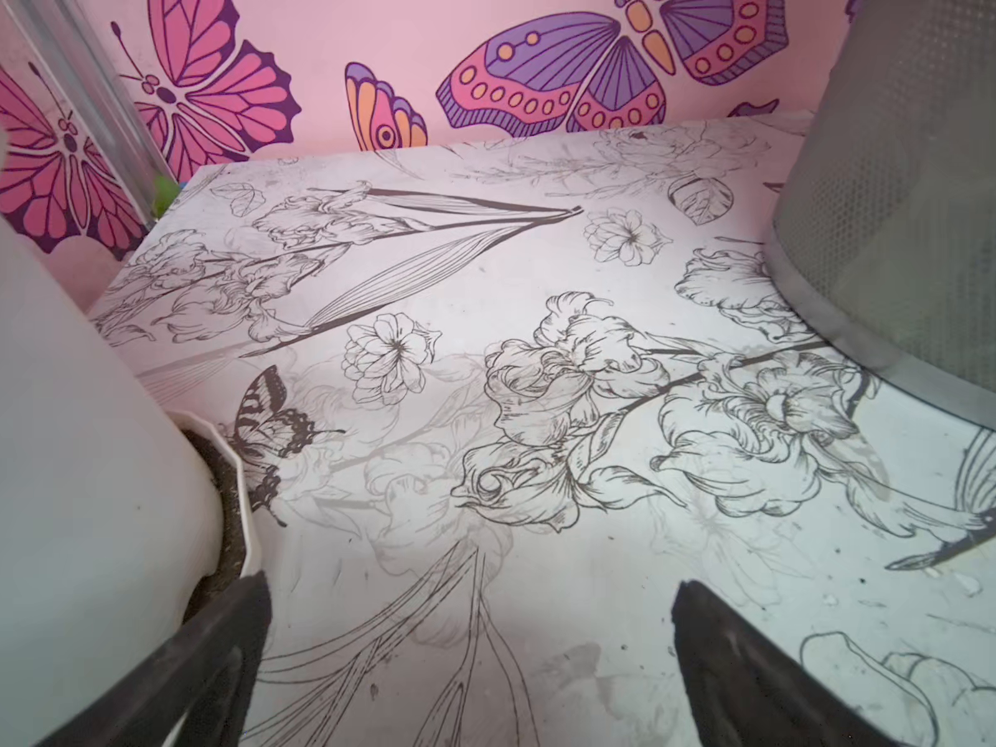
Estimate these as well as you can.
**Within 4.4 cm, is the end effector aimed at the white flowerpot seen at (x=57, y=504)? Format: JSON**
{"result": false}

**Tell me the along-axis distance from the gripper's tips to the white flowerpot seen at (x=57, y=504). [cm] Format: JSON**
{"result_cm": 1.2}

